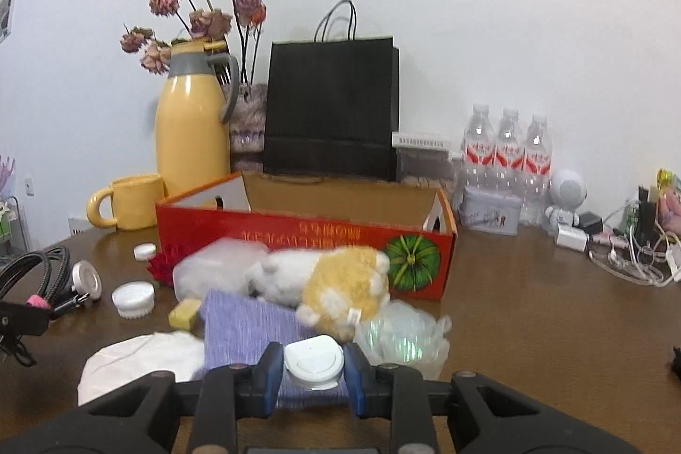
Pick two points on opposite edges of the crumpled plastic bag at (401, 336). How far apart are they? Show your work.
True size ~ 5.5 cm
Opposite edges: (358, 325), (449, 350)
Apparent size = sqrt((449 - 358)**2 + (350 - 325)**2) = 94 px
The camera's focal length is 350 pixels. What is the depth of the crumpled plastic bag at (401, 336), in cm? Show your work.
Depth = focal length * true size / apparent size = 350 * 5.5 / 94 = 20.5 cm
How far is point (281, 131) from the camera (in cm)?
65.4
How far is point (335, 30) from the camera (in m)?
0.633
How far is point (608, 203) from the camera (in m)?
0.554
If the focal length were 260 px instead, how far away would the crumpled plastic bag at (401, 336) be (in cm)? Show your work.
Depth = focal length * true size / apparent size = 260 * 5.5 / 94 = 15.2 cm
